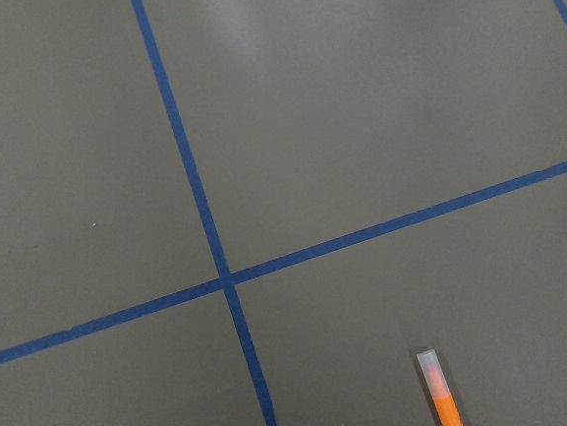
[request] Length of the straight line joining the surface at x=530, y=52 and the surface at x=200, y=98?
[reply] 32.0 centimetres
[request] Estimate how far from the lens the surface at x=24, y=214 is.
[reply] 39.7 centimetres
[request] The surface at x=374, y=132 is how far from the camera?
[reply] 41.9 centimetres
[request] From where this photo was taken, how far away is the surface at x=530, y=52?
[reply] 43.8 centimetres
[request] Estimate depth: the surface at x=345, y=119.
[reply] 42.1 centimetres
